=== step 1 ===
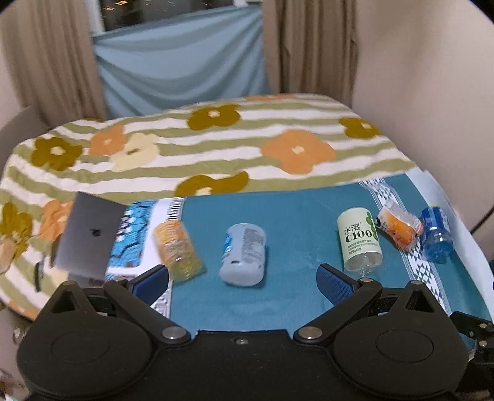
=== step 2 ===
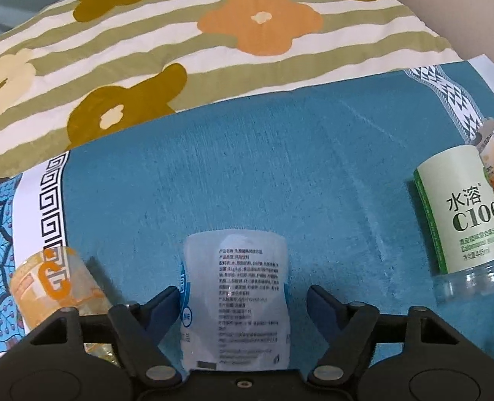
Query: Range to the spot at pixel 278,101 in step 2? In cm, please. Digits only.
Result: 24.2
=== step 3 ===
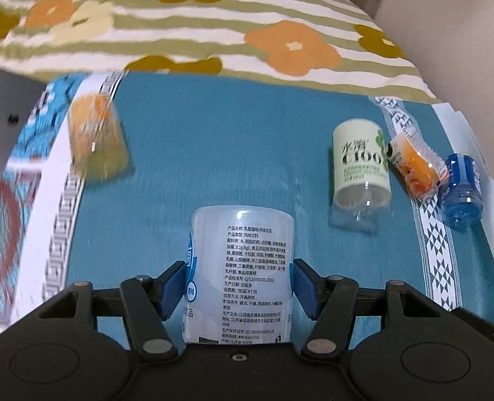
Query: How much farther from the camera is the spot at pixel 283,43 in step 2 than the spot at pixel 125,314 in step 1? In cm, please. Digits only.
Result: 46.0
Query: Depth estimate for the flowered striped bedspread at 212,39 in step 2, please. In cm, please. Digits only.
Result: 52.7
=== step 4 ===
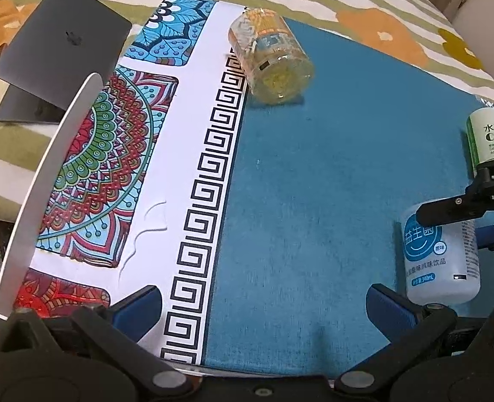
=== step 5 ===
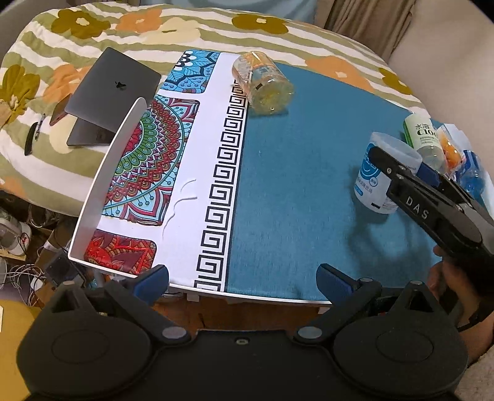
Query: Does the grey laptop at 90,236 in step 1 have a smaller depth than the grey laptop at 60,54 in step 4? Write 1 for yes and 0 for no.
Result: 0
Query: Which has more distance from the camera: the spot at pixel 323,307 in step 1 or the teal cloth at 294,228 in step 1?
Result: teal cloth at 294,228 in step 1
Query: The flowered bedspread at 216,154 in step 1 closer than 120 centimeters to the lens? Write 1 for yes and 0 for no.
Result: 1
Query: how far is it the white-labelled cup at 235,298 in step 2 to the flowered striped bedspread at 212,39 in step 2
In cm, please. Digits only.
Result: 56.5
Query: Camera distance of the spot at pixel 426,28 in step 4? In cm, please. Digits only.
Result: 83.8
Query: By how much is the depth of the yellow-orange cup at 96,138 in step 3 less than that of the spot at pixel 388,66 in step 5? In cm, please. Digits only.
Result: 65.6
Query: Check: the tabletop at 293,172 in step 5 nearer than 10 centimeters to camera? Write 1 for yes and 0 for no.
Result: 0
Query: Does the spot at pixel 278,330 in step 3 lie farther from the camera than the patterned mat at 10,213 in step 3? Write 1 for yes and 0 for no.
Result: 0
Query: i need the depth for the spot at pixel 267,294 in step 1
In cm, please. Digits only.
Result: 31.8
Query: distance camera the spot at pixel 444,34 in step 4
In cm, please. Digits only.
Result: 85.8
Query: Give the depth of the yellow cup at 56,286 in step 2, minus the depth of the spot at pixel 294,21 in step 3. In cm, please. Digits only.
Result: -64.4
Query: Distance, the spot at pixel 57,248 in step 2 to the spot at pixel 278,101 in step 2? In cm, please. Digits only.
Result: 20.9
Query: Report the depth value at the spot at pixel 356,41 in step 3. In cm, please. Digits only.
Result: 78.5
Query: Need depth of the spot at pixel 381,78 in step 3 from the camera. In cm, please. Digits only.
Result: 67.9
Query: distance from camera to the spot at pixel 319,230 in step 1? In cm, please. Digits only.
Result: 38.2
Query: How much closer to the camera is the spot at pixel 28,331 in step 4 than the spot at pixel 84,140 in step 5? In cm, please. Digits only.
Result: 36.5
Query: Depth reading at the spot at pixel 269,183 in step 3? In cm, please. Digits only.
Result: 29.5
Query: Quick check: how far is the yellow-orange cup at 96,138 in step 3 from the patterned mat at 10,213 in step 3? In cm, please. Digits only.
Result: 14.6
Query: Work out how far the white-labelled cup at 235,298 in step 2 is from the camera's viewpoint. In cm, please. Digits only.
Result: 11.7
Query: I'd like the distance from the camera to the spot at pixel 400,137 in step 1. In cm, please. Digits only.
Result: 91.2
